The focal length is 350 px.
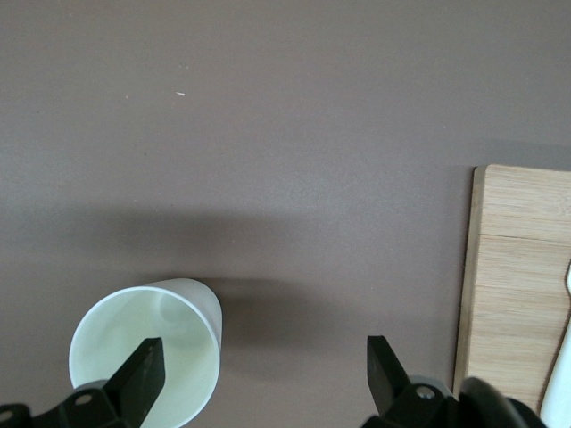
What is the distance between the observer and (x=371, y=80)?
10.27 inches

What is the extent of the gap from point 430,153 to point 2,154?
31.6 centimetres

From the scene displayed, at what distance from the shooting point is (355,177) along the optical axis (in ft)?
0.85

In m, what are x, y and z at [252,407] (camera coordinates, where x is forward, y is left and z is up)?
(0.256, 0.026, -0.144)

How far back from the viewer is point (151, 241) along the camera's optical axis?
0.828ft

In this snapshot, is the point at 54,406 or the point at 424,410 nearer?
the point at 424,410

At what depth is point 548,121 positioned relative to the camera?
26.7 centimetres

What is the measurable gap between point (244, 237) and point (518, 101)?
0.779ft

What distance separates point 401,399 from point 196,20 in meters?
0.27

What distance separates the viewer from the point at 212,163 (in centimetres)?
25.5

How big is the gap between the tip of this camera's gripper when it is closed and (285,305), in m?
0.09

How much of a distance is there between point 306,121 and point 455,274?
0.16 metres

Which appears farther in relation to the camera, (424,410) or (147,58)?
(147,58)

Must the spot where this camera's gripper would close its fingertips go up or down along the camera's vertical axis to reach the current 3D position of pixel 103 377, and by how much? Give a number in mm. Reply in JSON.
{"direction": "down", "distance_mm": 29}

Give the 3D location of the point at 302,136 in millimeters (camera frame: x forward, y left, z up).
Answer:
(258, -12, 59)

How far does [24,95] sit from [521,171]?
14.41 inches

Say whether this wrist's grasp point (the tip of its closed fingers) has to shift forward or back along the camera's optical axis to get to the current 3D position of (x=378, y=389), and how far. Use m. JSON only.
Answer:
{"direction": "back", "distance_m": 0.035}

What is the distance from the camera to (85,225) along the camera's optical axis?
0.25 meters

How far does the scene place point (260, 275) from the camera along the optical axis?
0.841 ft

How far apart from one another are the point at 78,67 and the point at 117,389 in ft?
0.77

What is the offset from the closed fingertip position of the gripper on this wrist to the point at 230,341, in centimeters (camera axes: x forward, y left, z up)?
(9.2, 3.1, -3.4)

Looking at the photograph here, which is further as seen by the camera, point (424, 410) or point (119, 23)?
point (119, 23)

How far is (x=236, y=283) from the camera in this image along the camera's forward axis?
0.26 meters

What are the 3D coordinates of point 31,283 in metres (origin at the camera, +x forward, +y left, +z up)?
(0.248, 0.186, -0.049)

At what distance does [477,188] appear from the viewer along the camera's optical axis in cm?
25.7
